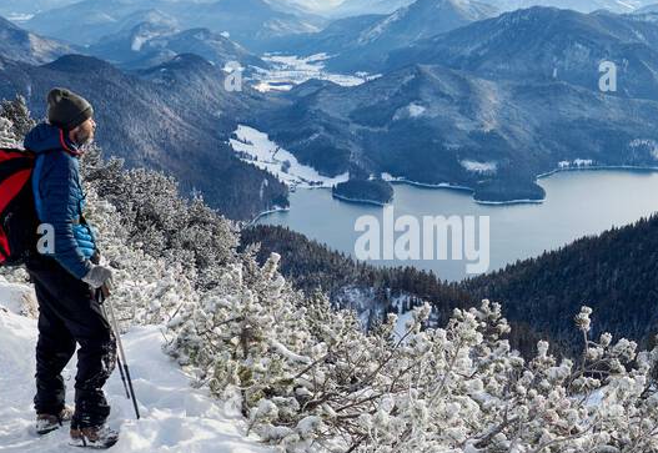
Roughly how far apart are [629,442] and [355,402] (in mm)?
3402

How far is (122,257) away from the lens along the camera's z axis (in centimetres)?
1857

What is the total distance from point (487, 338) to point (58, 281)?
201 inches

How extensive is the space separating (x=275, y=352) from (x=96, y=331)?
2952 mm

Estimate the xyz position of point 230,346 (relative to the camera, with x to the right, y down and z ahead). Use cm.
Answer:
(-123, 157, 1007)

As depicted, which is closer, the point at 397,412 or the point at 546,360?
the point at 397,412

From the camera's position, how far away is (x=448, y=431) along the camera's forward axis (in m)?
7.22

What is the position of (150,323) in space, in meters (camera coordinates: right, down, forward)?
(-2.77, 1.58, 12.56)

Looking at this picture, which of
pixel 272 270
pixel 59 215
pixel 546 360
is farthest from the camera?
pixel 272 270

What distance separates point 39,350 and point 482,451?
466cm

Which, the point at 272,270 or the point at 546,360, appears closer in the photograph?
the point at 546,360

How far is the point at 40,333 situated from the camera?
7.69 meters

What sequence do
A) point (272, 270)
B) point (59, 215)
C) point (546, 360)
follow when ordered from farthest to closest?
1. point (272, 270)
2. point (546, 360)
3. point (59, 215)

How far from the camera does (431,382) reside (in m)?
8.28

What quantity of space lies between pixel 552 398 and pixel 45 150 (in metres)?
5.71

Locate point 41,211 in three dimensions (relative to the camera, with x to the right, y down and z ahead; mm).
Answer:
(-2526, -103, 7322)

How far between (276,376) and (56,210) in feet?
11.6

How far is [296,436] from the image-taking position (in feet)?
27.4

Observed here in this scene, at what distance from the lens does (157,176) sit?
6530 cm

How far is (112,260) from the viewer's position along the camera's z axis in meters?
17.6

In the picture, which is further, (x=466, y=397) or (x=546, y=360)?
(x=546, y=360)

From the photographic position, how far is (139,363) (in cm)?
1003

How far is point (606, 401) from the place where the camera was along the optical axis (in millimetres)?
7896
